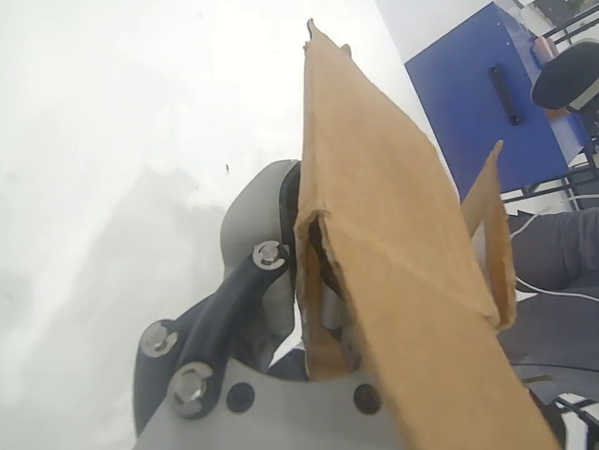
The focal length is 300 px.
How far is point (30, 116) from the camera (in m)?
0.239
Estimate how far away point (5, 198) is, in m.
0.215
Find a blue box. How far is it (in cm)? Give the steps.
Position in the image: (454, 86)
Edge pixels: (458, 26), (533, 183)
Span in pixels = √((533 - 458)² + (183 - 26)²) = 174 px
Real span ≈ 39.7 cm
Distance from the camera = focal length · real span / span in pixels = 300 · 39.7 / 174 = 68.4 cm
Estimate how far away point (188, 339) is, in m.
0.068
